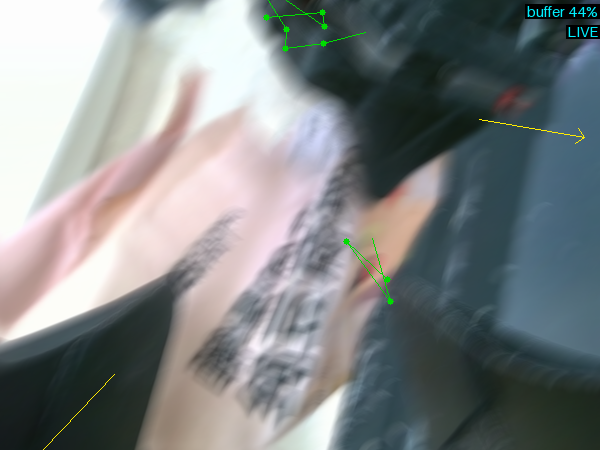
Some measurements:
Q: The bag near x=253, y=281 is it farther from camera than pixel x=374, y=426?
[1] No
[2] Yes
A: [1] No
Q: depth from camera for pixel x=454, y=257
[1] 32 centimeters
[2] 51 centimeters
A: [1] 32 centimeters
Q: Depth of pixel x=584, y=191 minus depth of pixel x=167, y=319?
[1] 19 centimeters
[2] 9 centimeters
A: [1] 19 centimeters
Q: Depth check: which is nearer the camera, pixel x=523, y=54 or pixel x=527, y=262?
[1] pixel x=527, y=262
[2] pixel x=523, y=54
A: [2] pixel x=523, y=54
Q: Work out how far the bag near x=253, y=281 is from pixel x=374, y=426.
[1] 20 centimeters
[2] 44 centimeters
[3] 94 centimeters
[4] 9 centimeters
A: [1] 20 centimeters
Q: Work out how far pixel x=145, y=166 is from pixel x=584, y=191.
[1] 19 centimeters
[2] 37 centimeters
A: [2] 37 centimeters
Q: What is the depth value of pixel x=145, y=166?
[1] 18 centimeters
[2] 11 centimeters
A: [1] 18 centimeters
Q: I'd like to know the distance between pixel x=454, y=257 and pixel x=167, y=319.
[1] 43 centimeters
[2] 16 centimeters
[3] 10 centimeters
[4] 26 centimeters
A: [4] 26 centimeters
